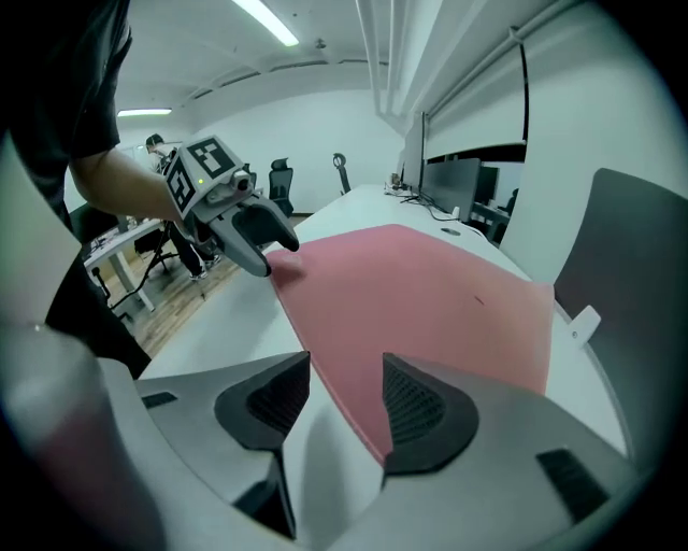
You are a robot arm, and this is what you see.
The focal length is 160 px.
**Give me the range from the camera to point <249, 150>.**
It's roughly 9 feet from the lens.

**Quick one: point <273, 144> nearer the lens than point <479, 192>?**
no

**Quick check: how far is point <273, 144> from point <496, 274>?**
The distance is about 13 feet.

**In the actual world, point <468, 280> is how far from point <347, 181>?**
I'd say 6 feet.

**Compare the depth of point <496, 274> and point <347, 181>. Which is farther?**
Point <347, 181>, it's more distant.

